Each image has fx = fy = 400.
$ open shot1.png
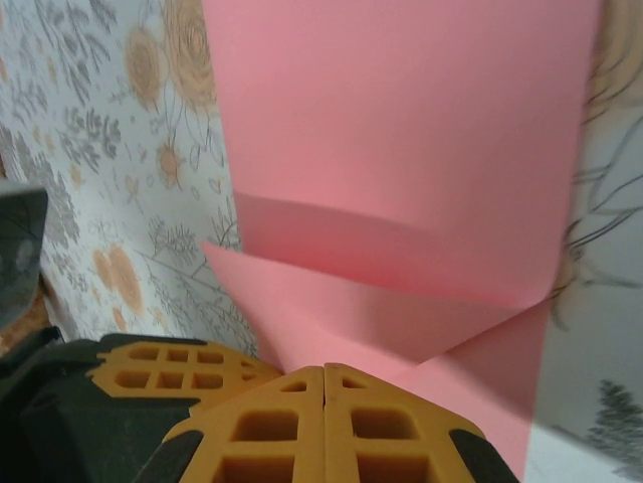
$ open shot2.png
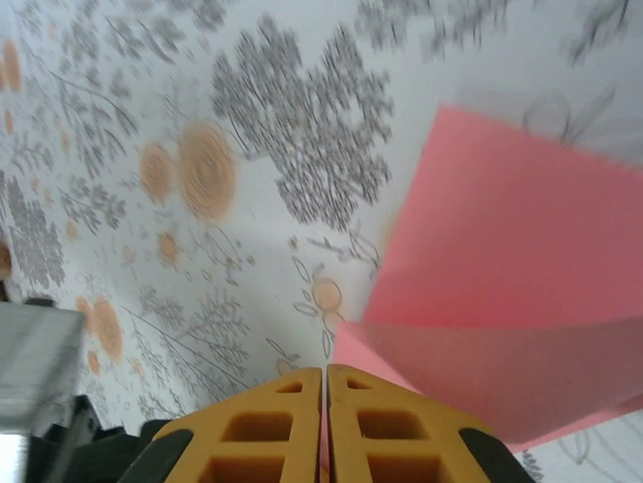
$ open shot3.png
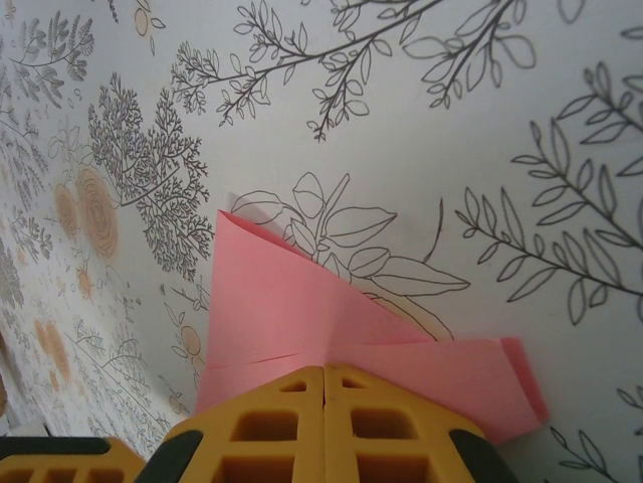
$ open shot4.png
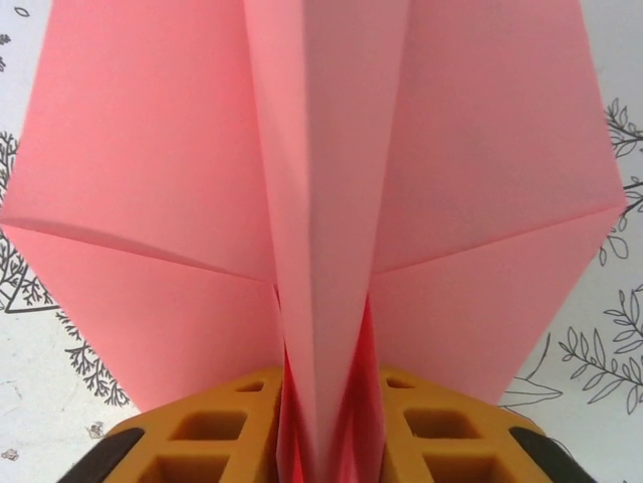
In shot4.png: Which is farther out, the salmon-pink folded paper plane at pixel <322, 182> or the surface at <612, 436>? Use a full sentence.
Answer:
Between the salmon-pink folded paper plane at pixel <322, 182> and the surface at <612, 436>, the greater distance from the camera belongs to the surface at <612, 436>.
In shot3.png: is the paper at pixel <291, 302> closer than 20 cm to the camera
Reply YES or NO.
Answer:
YES
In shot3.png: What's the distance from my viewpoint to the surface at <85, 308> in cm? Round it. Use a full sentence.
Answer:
The camera sees the surface at <85, 308> at a depth of 22 cm.
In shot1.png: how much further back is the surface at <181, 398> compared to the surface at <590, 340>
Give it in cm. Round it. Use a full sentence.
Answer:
The depth of the surface at <181, 398> exceeds that of the surface at <590, 340> by 5 cm.
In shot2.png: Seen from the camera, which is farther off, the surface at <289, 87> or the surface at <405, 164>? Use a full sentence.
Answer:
Measured from the camera, the farther of the surface at <289, 87> and the surface at <405, 164> is the surface at <289, 87>.
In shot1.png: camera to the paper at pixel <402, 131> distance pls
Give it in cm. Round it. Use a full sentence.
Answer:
The photo places the paper at pixel <402, 131> at a depth of 9 cm.
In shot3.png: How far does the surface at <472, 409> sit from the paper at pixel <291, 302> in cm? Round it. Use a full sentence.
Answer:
From the paper at pixel <291, 302> to the surface at <472, 409> it is 5 cm.
